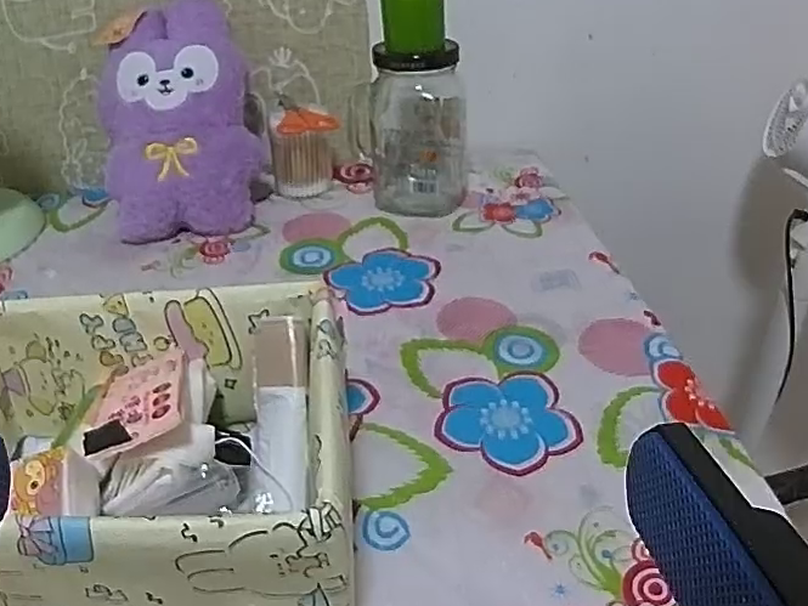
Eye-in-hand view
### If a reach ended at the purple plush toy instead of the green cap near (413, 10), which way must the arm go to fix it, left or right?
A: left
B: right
B

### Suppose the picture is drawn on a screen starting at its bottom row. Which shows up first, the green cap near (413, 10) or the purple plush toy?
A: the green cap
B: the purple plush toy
B

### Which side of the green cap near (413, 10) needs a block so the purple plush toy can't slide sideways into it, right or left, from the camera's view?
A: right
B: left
B

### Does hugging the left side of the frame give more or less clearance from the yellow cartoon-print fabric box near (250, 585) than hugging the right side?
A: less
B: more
A

